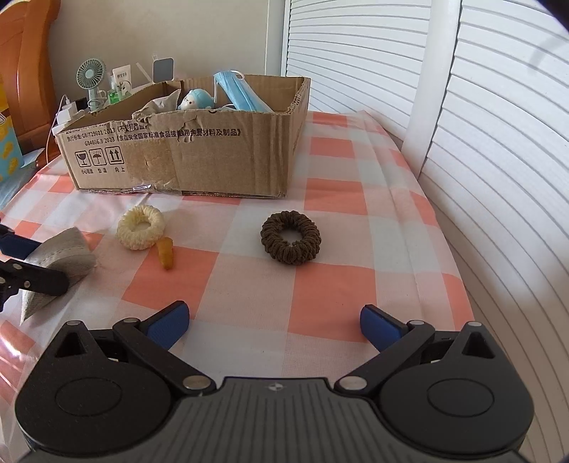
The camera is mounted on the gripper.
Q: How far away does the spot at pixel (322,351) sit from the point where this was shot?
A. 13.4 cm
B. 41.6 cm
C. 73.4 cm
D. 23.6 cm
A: A.
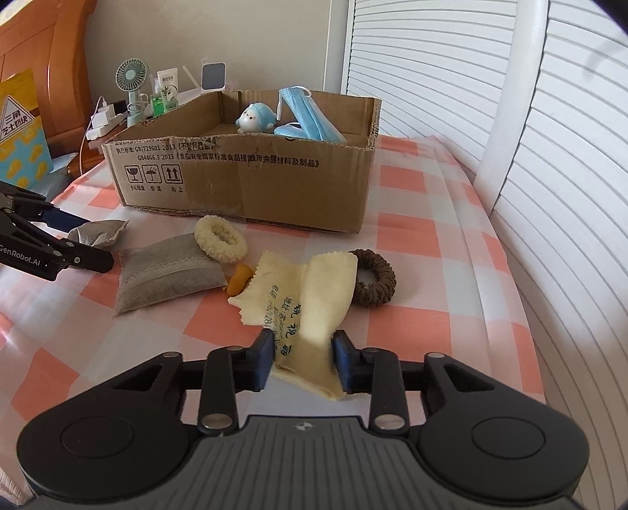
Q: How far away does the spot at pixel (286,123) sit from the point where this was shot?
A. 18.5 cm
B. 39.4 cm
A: B.
